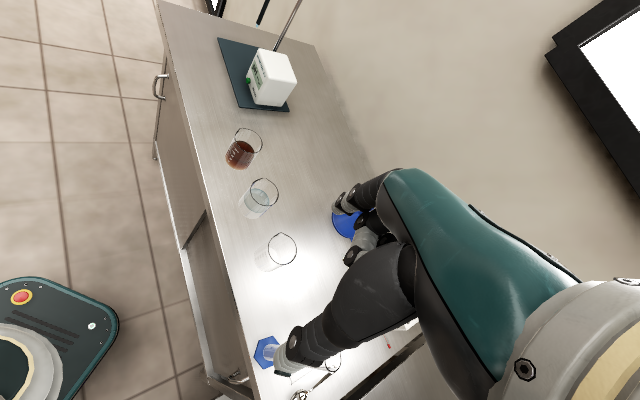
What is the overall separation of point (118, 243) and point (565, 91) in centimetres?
170.0

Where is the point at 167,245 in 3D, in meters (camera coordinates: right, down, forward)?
(-0.781, 0.233, 1.351)

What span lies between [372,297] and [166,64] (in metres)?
1.151

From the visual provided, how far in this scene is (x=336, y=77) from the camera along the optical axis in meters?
1.143

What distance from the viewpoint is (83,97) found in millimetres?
1405

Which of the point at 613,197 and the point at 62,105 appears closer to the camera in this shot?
the point at 613,197

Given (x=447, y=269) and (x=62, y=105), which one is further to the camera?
(x=62, y=105)

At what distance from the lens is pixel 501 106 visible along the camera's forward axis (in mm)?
696

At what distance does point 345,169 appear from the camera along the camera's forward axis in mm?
954

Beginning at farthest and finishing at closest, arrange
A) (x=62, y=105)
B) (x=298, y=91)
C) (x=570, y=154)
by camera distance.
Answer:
(x=62, y=105) > (x=298, y=91) > (x=570, y=154)

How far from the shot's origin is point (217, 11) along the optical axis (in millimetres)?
1922

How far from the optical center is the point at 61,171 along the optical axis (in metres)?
1.232

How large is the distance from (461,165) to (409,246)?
31.69 inches

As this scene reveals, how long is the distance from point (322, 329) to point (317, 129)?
0.891m

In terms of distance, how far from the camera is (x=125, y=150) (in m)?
1.417

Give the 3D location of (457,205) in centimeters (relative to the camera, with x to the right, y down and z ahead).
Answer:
(5.2, 0.2, 10.0)

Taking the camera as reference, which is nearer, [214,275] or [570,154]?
[570,154]

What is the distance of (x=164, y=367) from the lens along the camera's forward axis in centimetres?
116.2

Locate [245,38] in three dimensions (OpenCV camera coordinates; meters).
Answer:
(-0.264, -0.571, 0.934)

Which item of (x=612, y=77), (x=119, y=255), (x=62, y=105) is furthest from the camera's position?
(x=62, y=105)

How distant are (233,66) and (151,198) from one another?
3.054 ft

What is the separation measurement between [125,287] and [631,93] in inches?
68.80

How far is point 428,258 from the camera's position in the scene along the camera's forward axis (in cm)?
8.4
